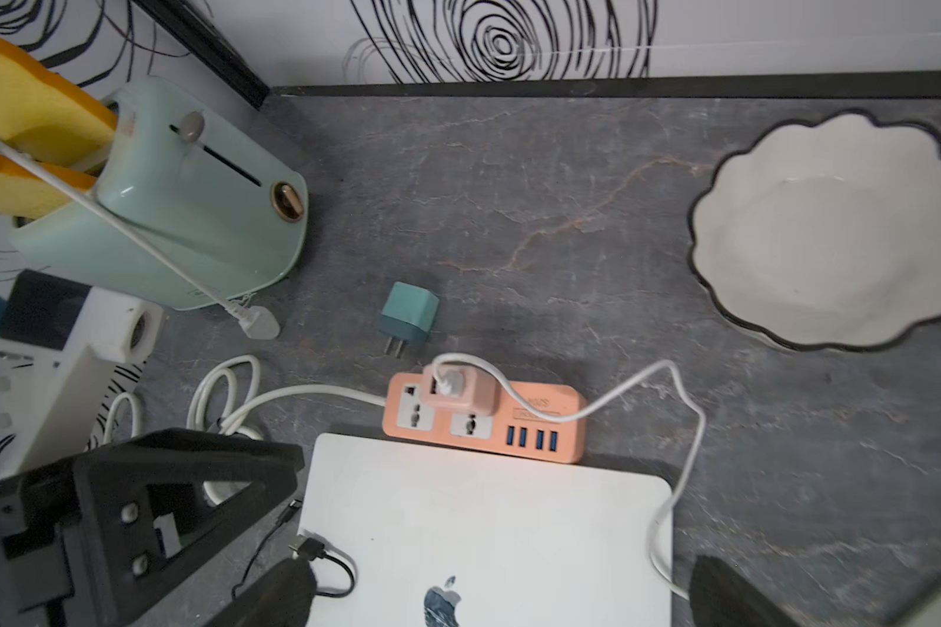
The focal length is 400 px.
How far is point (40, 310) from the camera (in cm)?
17.8
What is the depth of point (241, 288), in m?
0.43
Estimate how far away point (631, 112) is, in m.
0.34
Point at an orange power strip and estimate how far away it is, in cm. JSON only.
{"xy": [511, 432], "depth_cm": 28.0}
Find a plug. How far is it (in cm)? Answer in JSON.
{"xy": [409, 310], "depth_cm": 34.5}
